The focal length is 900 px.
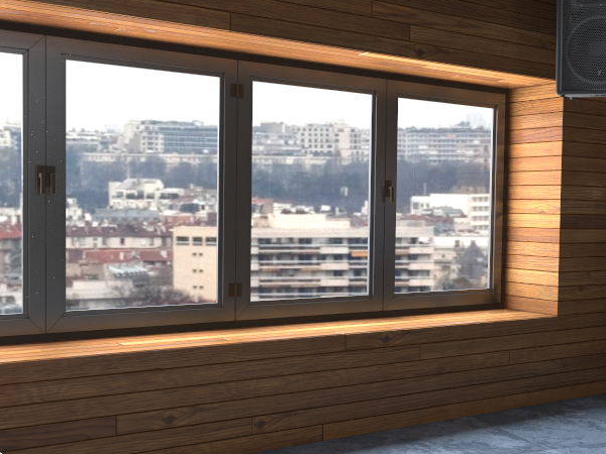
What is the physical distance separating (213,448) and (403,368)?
3.73 ft

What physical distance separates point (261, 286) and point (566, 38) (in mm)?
2122

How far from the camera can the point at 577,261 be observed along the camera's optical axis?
542cm

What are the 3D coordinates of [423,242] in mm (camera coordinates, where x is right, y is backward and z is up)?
(730, -5376, -94)

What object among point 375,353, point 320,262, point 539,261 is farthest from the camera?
point 539,261

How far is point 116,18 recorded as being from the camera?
12.9 ft

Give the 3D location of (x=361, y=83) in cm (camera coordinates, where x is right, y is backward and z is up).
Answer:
(33, -508, 81)

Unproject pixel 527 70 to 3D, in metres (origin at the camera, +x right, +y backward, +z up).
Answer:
(1.31, -5.15, 0.92)

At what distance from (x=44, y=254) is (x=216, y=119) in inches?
42.8

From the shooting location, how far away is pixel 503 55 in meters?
5.04

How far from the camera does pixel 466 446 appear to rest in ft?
14.2

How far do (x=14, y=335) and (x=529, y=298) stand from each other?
306 centimetres

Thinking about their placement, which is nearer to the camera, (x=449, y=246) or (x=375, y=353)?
(x=375, y=353)

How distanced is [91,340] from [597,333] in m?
3.13

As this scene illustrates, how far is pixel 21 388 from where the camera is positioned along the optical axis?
3.68 m

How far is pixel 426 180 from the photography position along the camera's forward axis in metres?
5.37

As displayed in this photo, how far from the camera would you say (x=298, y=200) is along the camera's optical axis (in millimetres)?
4900

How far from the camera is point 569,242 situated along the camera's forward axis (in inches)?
212

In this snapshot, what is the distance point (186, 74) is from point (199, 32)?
1.30ft

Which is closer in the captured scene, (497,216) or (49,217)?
(49,217)

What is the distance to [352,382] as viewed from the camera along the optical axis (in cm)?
454

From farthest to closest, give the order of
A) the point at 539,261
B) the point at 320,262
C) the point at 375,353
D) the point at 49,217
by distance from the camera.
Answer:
1. the point at 539,261
2. the point at 320,262
3. the point at 375,353
4. the point at 49,217
